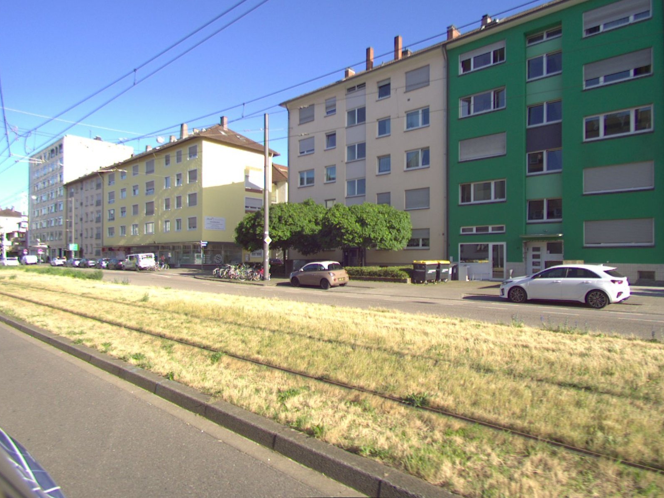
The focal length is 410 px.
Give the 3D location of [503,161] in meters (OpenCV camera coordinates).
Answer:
(10.53, -5.22, 25.00)

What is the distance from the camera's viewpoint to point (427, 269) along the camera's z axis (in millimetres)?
23473

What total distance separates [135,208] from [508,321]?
203 feet

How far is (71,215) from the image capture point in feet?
265

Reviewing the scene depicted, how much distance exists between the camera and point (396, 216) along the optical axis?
26148 mm

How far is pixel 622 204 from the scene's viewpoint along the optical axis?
68.3 feet

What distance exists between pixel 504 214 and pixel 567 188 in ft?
12.2

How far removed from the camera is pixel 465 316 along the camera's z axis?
10.4m

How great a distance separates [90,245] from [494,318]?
78896mm

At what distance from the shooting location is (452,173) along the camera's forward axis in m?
27.3

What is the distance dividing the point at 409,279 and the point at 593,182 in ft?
36.5

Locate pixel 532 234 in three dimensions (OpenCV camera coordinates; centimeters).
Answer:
(1140, -78, 2310)

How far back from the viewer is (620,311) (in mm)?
12501

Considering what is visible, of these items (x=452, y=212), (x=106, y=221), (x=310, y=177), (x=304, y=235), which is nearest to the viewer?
(x=452, y=212)

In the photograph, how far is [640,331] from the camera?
27.3 ft

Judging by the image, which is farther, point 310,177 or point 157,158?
point 157,158

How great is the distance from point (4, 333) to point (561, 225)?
2470 cm

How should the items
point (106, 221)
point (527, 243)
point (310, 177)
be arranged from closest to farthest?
1. point (527, 243)
2. point (310, 177)
3. point (106, 221)

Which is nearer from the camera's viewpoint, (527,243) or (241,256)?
(527,243)

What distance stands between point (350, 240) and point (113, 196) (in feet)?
181

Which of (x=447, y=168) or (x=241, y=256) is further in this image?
(x=241, y=256)

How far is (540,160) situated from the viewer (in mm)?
24179

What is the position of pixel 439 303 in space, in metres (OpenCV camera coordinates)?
(3.90, 1.90, 14.82)
